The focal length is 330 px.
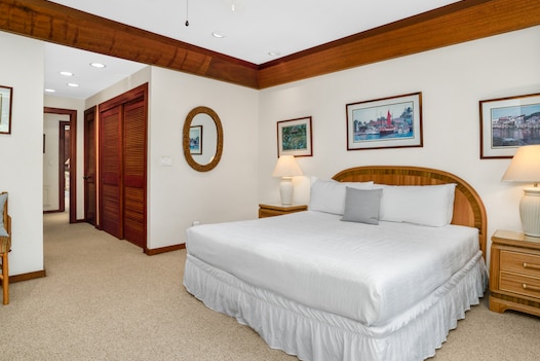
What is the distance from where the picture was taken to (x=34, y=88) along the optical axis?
3308 mm

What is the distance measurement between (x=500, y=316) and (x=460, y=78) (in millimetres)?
2236

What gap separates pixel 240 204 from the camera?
5.29 meters

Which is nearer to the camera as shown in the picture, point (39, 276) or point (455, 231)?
point (455, 231)

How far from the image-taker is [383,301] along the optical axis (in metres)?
1.64

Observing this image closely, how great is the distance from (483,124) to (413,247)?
1.71 meters

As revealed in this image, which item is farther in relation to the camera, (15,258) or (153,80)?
(153,80)

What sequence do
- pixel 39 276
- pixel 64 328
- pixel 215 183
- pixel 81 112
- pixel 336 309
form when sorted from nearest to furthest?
pixel 336 309 < pixel 64 328 < pixel 39 276 < pixel 215 183 < pixel 81 112

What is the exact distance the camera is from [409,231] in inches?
112

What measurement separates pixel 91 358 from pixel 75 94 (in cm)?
550

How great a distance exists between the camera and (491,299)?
2.69 metres

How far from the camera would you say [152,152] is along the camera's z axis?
4.30 metres

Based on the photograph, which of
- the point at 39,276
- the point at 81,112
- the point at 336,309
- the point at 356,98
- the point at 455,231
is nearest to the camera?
the point at 336,309

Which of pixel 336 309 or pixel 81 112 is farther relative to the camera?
pixel 81 112

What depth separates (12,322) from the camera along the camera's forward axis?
8.10 ft

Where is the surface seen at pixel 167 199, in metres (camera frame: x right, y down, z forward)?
(-1.39, 0.25, 4.45)

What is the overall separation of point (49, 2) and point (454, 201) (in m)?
4.45

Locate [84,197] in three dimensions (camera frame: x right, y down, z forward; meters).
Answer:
(-3.76, 0.35, 6.61)

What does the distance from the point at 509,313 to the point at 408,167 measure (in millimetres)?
1655

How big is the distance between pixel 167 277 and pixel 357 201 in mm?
2164

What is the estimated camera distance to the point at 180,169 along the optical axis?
4.57 metres

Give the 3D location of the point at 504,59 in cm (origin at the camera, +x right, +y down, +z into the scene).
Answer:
(220, -114, 304)

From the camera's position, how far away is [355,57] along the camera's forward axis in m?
4.03
